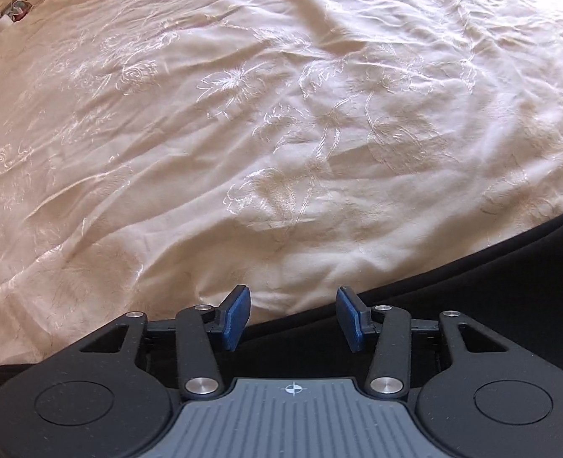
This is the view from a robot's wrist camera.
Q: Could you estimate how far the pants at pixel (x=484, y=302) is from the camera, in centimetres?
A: Around 15.5 cm.
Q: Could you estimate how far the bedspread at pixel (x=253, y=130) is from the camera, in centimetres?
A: Around 23.6 cm.
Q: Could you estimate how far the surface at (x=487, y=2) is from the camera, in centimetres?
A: Around 26.7 cm.
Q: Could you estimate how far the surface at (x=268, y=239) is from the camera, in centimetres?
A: Around 20.0 cm.
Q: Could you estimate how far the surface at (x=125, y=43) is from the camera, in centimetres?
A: Around 34.6 cm.
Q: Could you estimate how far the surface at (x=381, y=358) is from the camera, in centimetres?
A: Around 7.1 cm.
